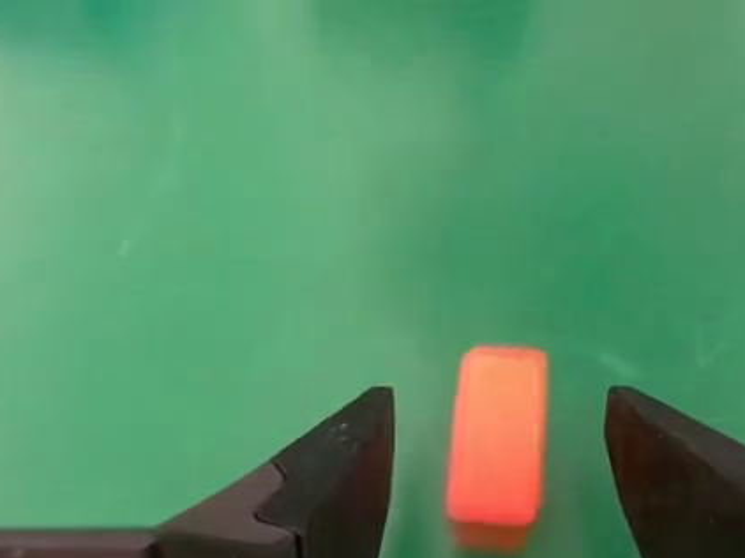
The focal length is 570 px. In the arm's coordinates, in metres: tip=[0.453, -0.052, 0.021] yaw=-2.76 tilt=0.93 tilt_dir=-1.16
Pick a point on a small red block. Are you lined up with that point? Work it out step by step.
Small red block: pixel (498, 437)
Going straight down, the gripper lands at: (498, 422)
Error right in the image ≈ 0.000 m
Error up in the image ≈ -0.004 m
Image right, in the arm's axes = (cos(yaw), sin(yaw)) = (cos(-2.76), sin(-2.76)) = (-0.928, -0.372)
Image up, in the arm's axes = (-sin(yaw), cos(yaw)) = (0.372, -0.928)
Move = error right · image right + error up · image up = 0.000 · (-0.928, -0.372) + (-0.004) · (0.372, -0.928) = (-0.001, 0.004) m
Goal = tip + move = (0.453, -0.052) + (-0.001, 0.004) = (0.452, -0.048) m
Length of the move = √((-0.001)² + 0.004²) = 0.004 m
Lined up (within 0.02 m)? 0.004 < 0.02, so yes
